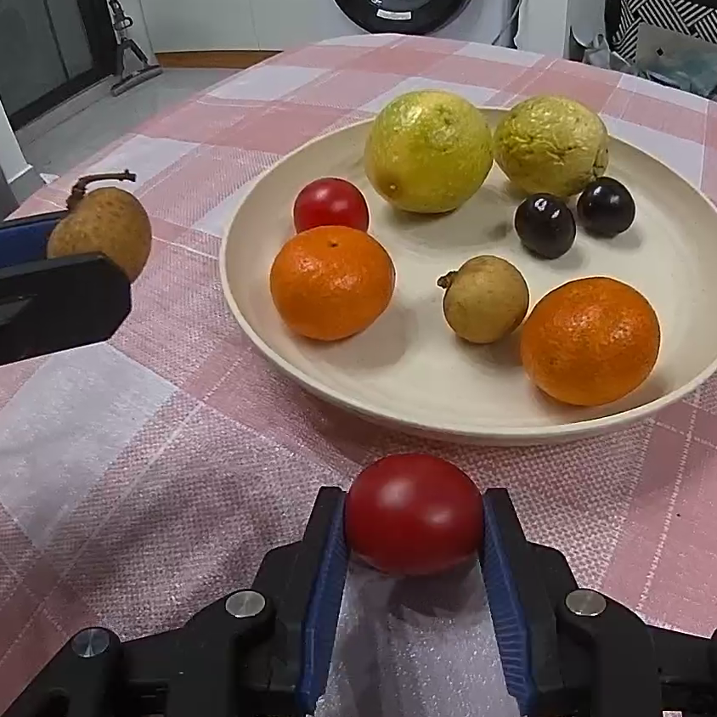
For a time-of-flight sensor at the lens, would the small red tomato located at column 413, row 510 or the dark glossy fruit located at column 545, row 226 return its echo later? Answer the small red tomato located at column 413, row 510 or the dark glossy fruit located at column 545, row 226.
the dark glossy fruit
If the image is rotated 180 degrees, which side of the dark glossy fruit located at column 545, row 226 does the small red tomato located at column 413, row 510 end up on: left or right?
right
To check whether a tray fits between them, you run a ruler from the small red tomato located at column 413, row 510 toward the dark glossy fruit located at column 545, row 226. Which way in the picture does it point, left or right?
right
